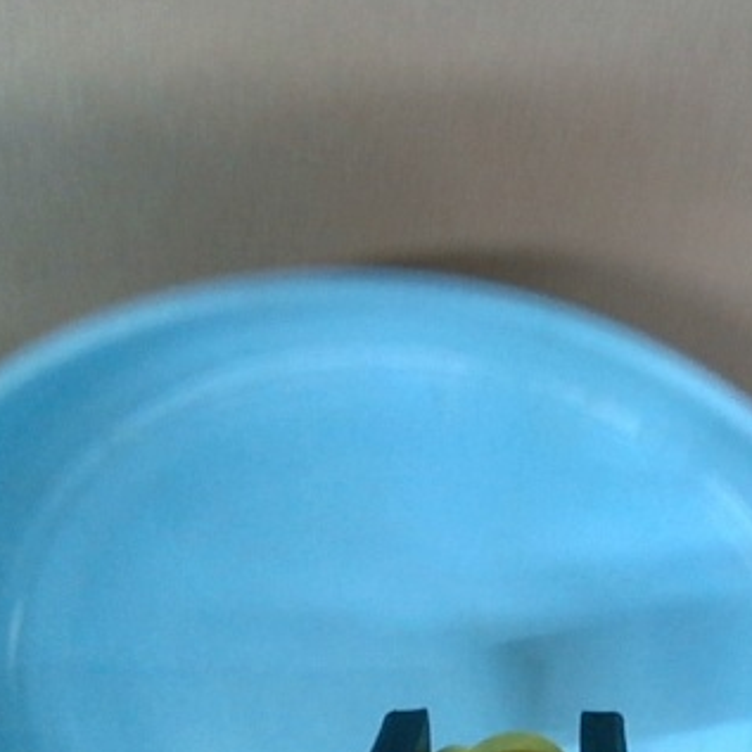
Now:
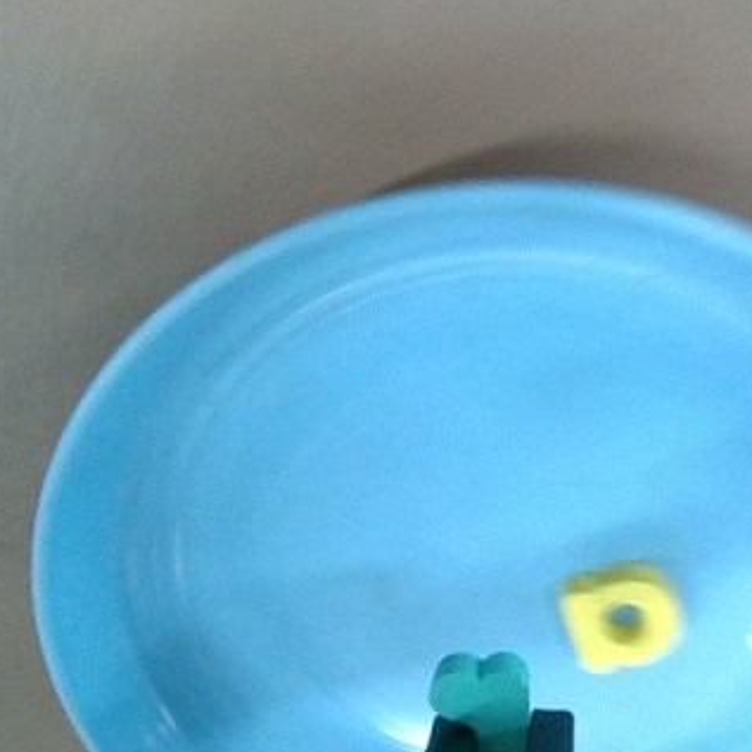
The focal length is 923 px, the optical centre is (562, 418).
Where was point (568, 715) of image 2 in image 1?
on the gripper
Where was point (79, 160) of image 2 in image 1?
[27, 138]
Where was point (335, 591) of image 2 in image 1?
[194, 690]
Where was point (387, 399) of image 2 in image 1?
[314, 492]
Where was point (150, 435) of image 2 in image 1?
[23, 470]
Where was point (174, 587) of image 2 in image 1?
[2, 646]
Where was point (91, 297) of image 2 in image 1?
out of view
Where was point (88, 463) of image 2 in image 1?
out of view
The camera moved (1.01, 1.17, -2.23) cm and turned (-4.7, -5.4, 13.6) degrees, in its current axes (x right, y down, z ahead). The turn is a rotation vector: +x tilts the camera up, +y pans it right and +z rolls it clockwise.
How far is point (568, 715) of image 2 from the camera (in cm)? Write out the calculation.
Match in image 1: it moves with the camera, so can't triangulate
Depth by eye ≈ 15.6 cm
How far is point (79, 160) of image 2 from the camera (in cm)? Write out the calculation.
Match in image 1: (27, 138)
Lens distortion: small
Corrected for the turn = (27, 138) rotated by (4.7, 5.4, -13.6) degrees = (70, 192)
Disparity in y = 192 - 160 = 32 px
Pixels from centre = 192 - 418 = -226 px
Depth = (focal length × move down - pixels from centre × move ahead) / disparity = (923 × 1.17 - (-226) × (-2.23)) / 32 = (1079.91 - 503.98) / 32 = 575.93 / 32 = 18.0 cm
